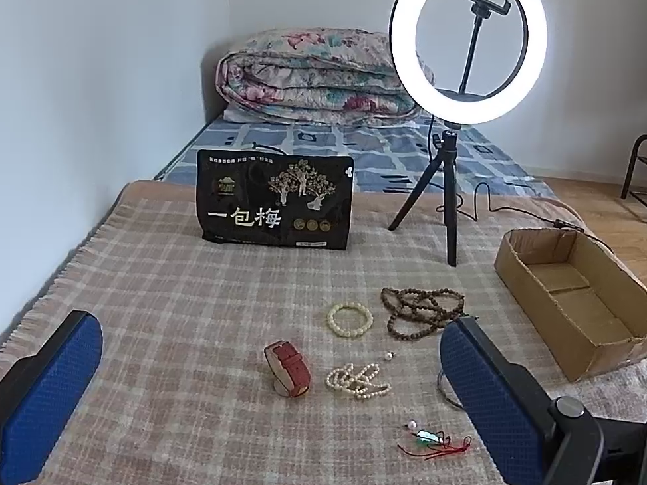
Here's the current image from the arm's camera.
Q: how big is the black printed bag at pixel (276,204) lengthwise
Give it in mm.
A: About 237 mm.
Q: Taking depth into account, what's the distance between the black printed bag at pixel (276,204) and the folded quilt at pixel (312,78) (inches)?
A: About 33.2 in.
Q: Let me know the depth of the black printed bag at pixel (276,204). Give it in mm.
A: About 620 mm.
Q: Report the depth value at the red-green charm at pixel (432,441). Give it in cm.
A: About 31.2 cm.
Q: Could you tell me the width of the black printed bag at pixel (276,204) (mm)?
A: About 145 mm.
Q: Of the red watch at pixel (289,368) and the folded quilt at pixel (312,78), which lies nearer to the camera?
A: The red watch.
